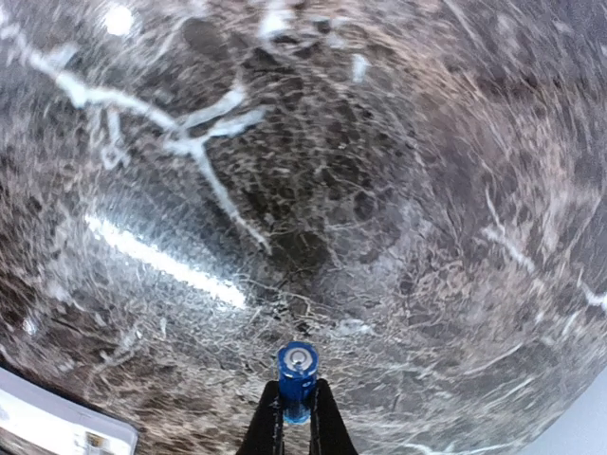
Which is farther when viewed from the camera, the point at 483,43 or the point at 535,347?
the point at 535,347

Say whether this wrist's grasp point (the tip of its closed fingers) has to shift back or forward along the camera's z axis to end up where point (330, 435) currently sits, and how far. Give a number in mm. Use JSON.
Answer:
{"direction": "back", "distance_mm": 30}

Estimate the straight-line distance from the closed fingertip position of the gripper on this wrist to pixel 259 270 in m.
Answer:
0.046

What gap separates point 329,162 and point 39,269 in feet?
0.422

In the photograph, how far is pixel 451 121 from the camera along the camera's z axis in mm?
104

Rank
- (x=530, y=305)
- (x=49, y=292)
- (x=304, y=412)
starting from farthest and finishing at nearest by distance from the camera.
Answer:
(x=530, y=305) > (x=49, y=292) > (x=304, y=412)

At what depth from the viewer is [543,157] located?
0.366ft

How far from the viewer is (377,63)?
9.5 centimetres

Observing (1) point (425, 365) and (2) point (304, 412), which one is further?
(1) point (425, 365)

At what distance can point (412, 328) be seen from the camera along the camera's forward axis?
0.137 metres

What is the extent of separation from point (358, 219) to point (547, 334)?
0.526 feet

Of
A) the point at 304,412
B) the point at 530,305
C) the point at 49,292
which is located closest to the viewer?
the point at 304,412

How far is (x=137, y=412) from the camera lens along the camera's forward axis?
14.6 cm

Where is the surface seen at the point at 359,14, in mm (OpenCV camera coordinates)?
(21, -69, 88)

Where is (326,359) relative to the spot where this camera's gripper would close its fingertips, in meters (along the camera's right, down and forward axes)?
(0.014, 0.007, 0.045)

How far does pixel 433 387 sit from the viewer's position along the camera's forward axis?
0.513 ft

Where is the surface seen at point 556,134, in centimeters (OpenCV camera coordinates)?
(11.6, -4.2, 10.8)

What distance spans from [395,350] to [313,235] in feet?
0.239

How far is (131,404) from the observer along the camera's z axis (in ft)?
0.470

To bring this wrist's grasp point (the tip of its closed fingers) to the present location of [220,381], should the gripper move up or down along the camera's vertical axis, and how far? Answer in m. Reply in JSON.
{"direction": "down", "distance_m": 0.020}

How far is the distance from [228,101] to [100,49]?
0.163 ft

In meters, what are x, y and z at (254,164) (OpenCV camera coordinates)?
(-0.013, -0.021, 0.104)

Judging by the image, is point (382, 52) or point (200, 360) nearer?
point (382, 52)

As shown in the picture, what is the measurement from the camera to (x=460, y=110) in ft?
0.336

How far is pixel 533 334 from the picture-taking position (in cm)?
15.3

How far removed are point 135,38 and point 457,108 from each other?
0.372ft

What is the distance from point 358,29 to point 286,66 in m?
0.027
